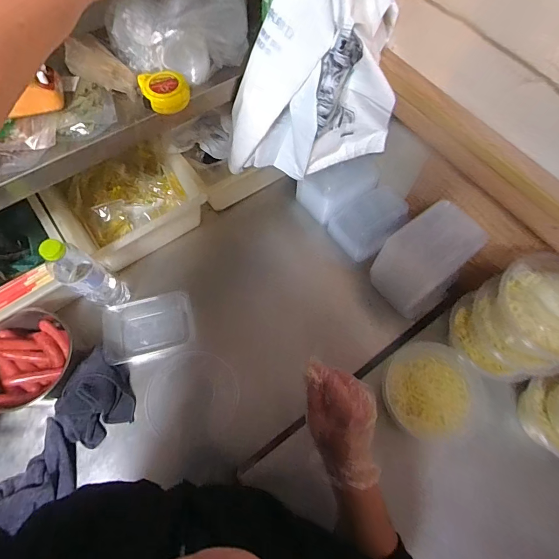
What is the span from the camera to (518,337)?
545 mm

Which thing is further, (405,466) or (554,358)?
(405,466)

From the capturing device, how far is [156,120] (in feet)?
1.803

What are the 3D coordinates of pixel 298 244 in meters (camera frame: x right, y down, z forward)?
(0.045, -0.083, 0.830)

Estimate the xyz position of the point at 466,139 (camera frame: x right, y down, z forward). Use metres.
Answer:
(0.334, -0.250, 0.618)

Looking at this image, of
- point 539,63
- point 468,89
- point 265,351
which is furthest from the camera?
point 265,351

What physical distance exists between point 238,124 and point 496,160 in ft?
1.460

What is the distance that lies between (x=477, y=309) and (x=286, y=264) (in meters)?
0.418

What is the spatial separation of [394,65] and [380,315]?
1.533 ft

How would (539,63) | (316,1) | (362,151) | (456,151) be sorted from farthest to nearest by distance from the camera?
(362,151), (456,151), (316,1), (539,63)

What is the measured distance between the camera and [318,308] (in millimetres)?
802

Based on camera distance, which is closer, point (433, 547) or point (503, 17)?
point (503, 17)

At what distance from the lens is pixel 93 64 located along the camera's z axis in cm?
50.6

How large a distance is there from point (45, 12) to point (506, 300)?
2.035 ft

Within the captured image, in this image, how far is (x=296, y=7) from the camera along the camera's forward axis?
1.649 ft

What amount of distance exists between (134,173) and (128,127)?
1.031ft

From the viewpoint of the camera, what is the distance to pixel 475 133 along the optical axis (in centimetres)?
60.2

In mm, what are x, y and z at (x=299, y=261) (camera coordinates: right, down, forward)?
(49, -44, 831)

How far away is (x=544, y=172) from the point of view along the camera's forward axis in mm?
518

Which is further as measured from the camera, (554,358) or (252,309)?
(252,309)

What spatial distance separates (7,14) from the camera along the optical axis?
211 mm

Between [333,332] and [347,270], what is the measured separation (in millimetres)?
142

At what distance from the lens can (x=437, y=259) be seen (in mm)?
636
